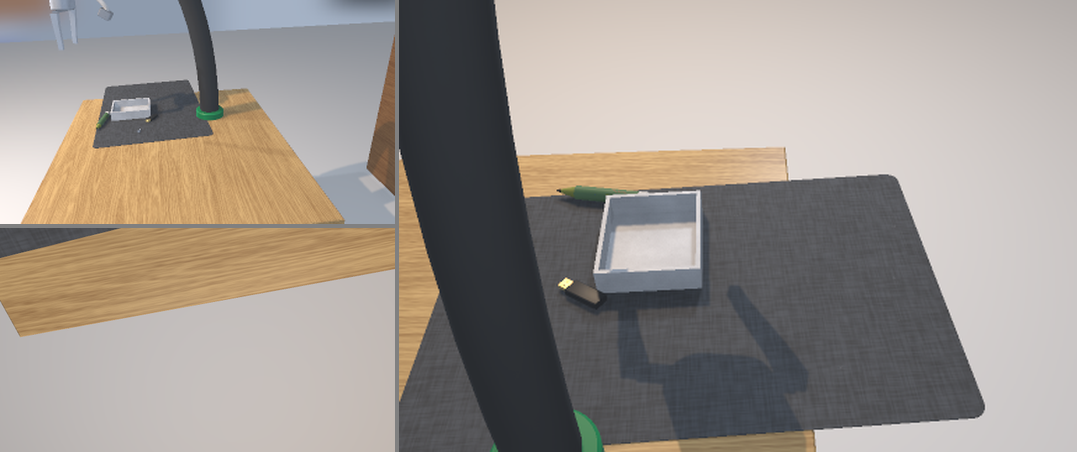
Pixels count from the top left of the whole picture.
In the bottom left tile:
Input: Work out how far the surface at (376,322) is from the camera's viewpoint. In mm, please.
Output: About 1051 millimetres.
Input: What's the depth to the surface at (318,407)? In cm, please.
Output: About 122 centimetres.
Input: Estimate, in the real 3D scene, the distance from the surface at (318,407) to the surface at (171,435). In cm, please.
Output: About 51 centimetres.
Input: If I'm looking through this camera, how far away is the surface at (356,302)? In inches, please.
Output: About 40 inches.
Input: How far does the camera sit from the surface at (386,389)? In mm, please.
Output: About 1178 millimetres.
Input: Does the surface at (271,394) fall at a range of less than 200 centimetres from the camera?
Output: Yes.
